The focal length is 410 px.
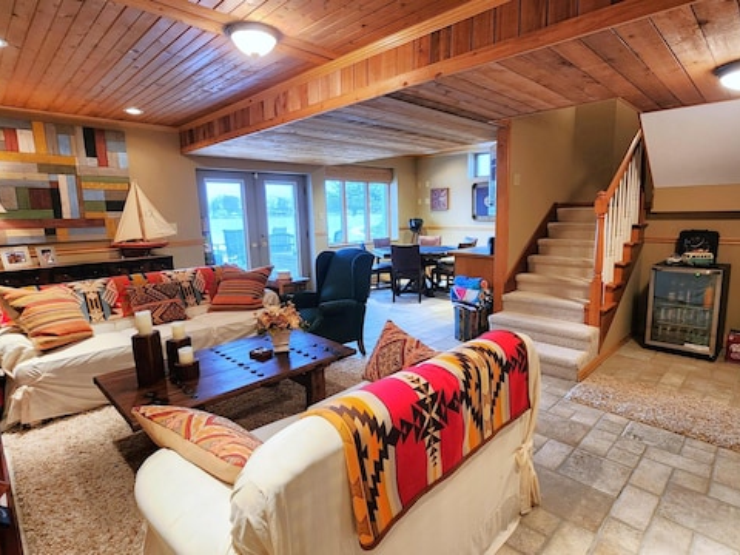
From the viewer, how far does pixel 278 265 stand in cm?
672

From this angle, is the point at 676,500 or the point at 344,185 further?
the point at 344,185

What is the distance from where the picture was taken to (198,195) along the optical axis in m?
5.47

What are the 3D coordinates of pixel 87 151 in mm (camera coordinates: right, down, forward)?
(-2950, -1316, 4427)

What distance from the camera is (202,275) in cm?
407

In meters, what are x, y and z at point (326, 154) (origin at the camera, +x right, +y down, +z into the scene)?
(-0.55, -1.57, 5.30)

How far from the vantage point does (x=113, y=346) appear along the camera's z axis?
2.96 m

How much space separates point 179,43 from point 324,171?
436 cm

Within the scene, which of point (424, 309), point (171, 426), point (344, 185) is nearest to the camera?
point (171, 426)

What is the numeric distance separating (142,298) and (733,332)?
518cm

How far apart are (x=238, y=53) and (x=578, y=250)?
11.5 ft

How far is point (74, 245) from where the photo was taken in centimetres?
445

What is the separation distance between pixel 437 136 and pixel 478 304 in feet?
5.77

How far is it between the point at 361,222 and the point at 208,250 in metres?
3.10

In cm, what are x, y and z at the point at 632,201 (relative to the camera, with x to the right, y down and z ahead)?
(252, -73, 385)

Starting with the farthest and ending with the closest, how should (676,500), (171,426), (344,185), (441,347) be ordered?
(344,185), (441,347), (676,500), (171,426)

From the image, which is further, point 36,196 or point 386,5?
point 36,196

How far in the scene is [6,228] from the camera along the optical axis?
4.07 m

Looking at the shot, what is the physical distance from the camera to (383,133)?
388 cm

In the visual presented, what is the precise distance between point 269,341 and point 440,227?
615cm

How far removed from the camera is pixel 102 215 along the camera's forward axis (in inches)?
180

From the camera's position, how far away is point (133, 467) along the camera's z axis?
2.27m

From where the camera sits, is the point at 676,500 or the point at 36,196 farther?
the point at 36,196
